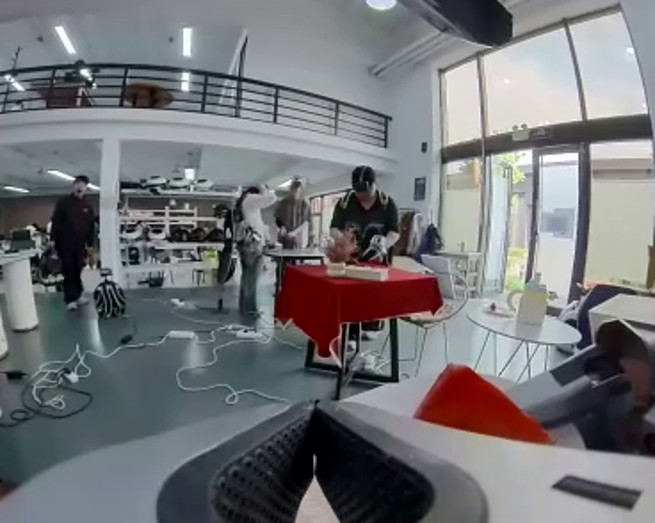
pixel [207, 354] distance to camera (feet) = 6.1
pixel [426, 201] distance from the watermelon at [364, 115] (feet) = Not visible.
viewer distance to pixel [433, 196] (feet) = 15.5
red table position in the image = [353, 299]
